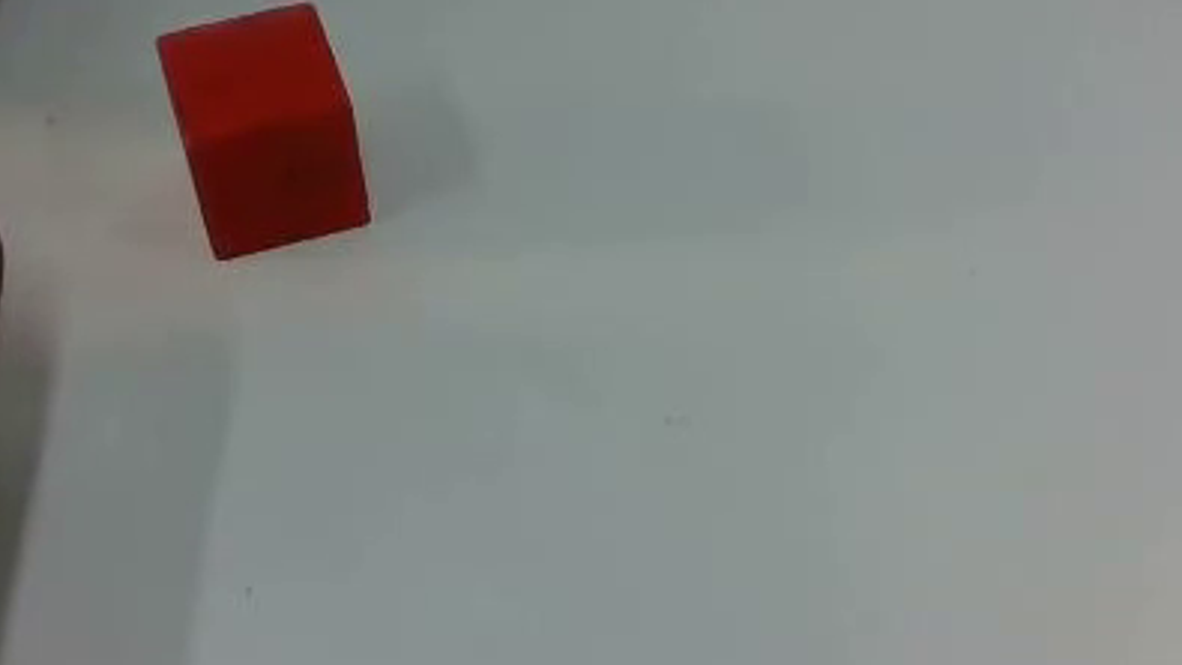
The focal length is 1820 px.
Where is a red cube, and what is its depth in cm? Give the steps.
Pixel: (264, 130)
Opposite edges: (239, 20), (297, 240)
Apparent span = √((297 - 239)² + (240 - 20)²) = 228 px
True span ≈ 6.6 cm
Depth = focal length × true span / apparent span = 1820 × 6.6 / 228 = 52.7 cm
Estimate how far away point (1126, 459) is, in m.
0.480
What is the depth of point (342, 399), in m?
0.509
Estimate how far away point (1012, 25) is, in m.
0.594
